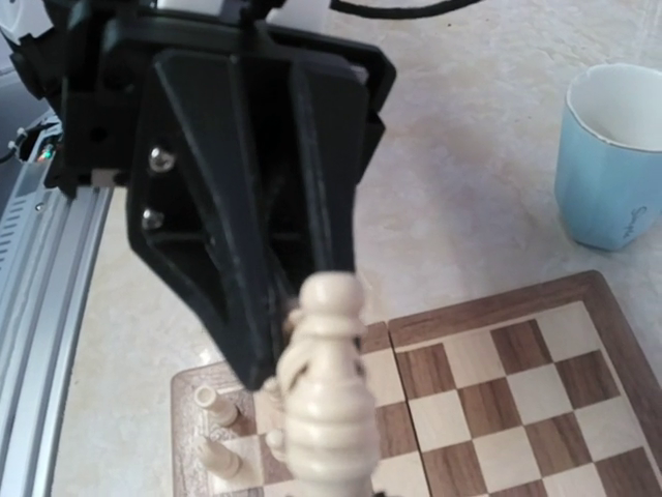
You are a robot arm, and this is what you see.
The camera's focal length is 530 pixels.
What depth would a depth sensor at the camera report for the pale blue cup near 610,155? Close to 27 cm.
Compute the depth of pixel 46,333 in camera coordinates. Roughly 40 cm from the viewpoint.
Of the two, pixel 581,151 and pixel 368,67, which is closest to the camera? Pixel 368,67 sits closer.
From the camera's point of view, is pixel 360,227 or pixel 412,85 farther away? I'd go with pixel 412,85.
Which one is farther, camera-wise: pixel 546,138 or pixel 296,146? My answer is pixel 546,138.
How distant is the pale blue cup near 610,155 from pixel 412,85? Around 27 cm, point to point.
